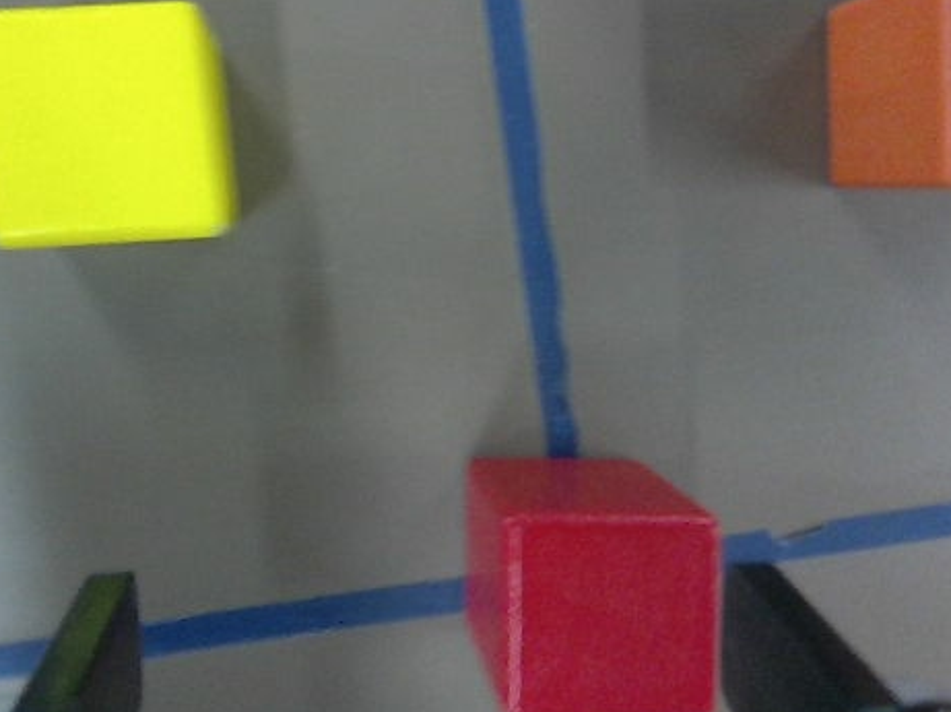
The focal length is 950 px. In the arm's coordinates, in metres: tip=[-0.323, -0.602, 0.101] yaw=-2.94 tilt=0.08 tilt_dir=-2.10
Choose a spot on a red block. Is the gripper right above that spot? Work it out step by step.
Red block: at (593, 560)
Spot straight below the gripper: (373, 430)
Offset right in the image ≈ 0.044 m
Offset up in the image ≈ -0.017 m
Image right, in the arm's axes = (cos(yaw), sin(yaw)) = (cos(-2.94), sin(-2.94)) = (-0.980, -0.200)
Image up, in the arm's axes = (-sin(yaw), cos(yaw)) = (0.200, -0.980)
Move = offset right * image right + offset up * image up = 0.044 * (-0.980, -0.200) + (-0.017) * (0.200, -0.980) = (-0.047, 0.008) m
Goal = tip + move = (-0.323, -0.602) + (-0.047, 0.008) = (-0.370, -0.594) m
Distance to move = sqrt((-0.047)^2 + 0.008^2) = 0.048 m
Lined up (within 0.02 m)? 0.048 >= 0.02, so no
